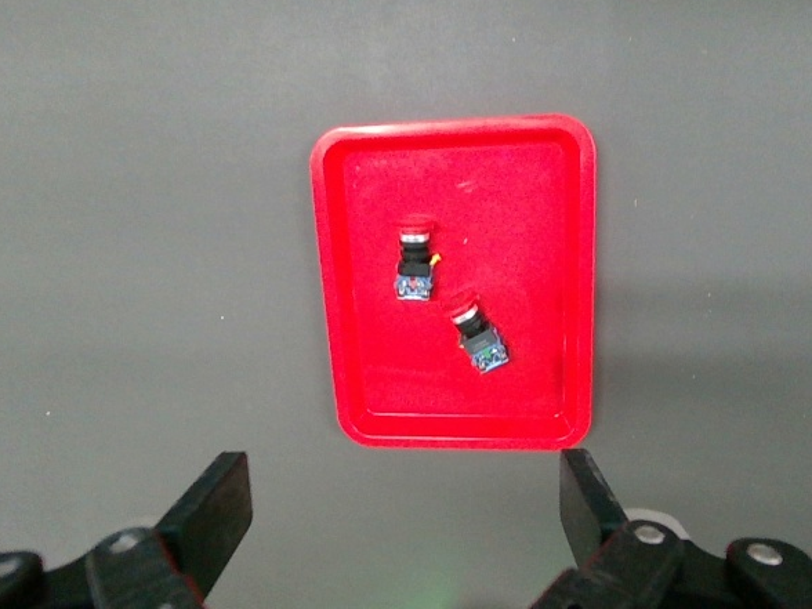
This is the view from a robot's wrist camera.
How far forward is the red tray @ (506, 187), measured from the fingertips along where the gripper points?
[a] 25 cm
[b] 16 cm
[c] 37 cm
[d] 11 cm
[c] 37 cm
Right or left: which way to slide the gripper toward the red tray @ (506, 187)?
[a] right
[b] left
[a] right
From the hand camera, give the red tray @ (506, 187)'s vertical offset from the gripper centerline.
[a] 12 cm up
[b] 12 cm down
[a] 12 cm up
